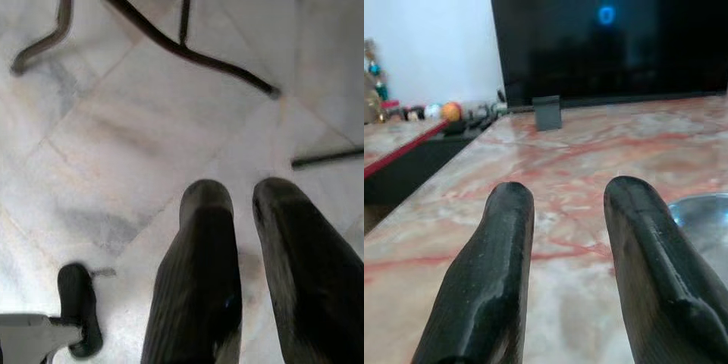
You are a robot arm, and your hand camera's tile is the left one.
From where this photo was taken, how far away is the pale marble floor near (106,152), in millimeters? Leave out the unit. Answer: 704
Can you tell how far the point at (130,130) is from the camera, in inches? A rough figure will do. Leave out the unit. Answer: 28
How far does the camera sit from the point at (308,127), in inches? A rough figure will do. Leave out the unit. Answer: 26
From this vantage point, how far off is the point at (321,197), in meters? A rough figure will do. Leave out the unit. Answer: 0.64
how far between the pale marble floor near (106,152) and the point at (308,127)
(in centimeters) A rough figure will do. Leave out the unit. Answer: 46
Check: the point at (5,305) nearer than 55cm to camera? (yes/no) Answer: No
